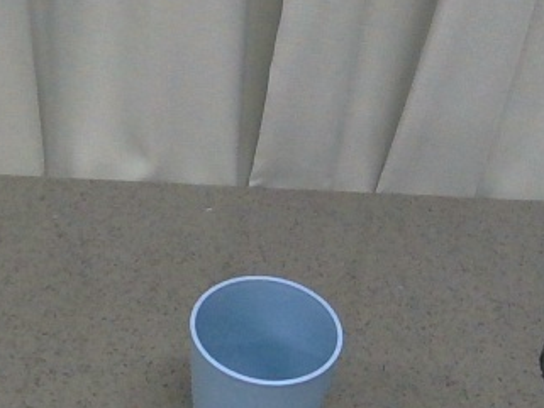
Along the tool axis, the blue cup at x=265, y=334 sits beyond the tool tip by 9.1 inches.
The arm's lateral step to align the jaws with the blue cup at x=265, y=334 is 1.3 inches right.
